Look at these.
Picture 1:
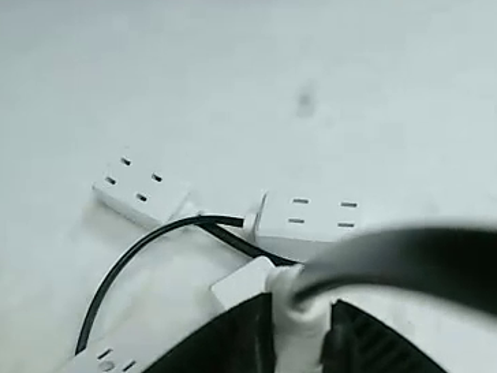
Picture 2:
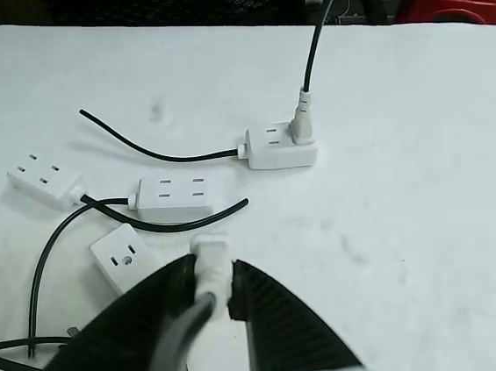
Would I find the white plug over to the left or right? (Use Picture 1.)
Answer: left
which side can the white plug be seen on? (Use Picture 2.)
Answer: left
